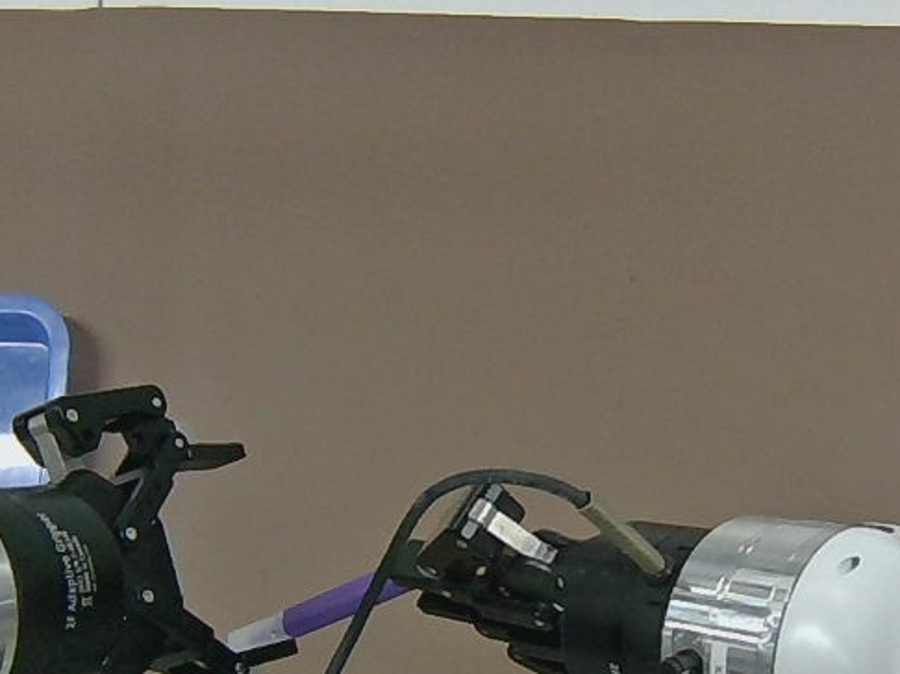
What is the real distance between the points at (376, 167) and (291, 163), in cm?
6.2
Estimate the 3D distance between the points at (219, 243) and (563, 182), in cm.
25.1
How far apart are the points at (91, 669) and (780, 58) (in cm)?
67.6
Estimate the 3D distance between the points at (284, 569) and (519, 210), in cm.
30.7
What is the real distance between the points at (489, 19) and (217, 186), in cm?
23.2
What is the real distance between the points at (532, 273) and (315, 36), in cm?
24.0
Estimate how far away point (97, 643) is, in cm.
46.9
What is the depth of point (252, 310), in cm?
89.8
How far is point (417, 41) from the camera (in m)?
0.929
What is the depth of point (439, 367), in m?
0.896
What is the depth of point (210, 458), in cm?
57.4
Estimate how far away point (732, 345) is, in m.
0.899
